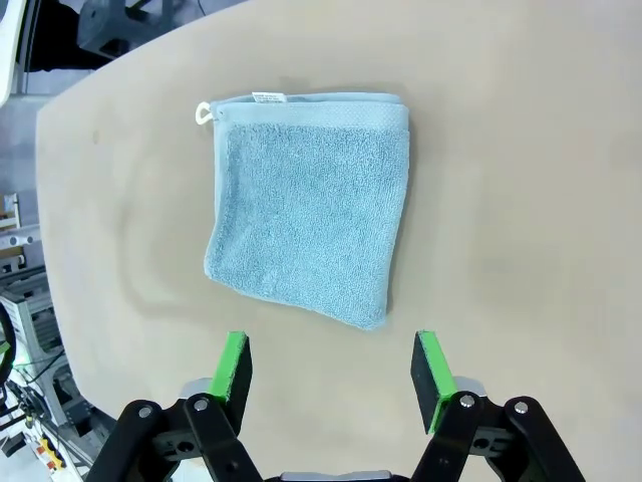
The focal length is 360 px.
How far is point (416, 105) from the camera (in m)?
0.259
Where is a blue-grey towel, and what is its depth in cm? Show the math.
Location: (312, 231)
Endpoints: (303, 94), (303, 307)
Size in pixels = 307 - 94 = 213 px
True size ≈ 18.5 cm
Distance = focal length * true size / size in pixels = 360 * 18.5 / 213 = 31.3 cm
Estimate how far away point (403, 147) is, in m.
0.262
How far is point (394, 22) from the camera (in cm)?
25.1
